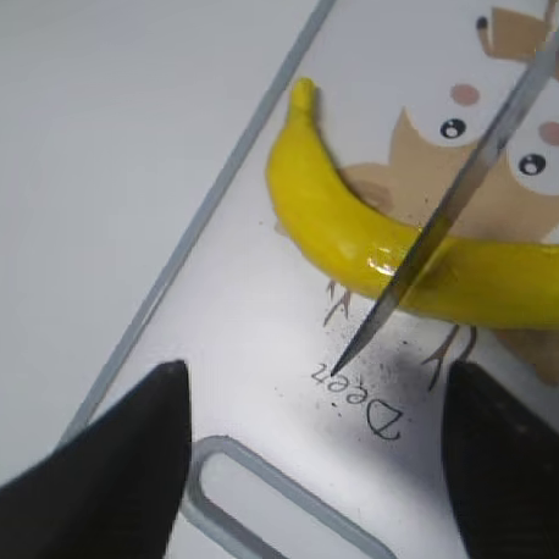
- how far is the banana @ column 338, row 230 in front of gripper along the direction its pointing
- 5.2 inches
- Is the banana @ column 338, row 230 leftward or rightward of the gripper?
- right
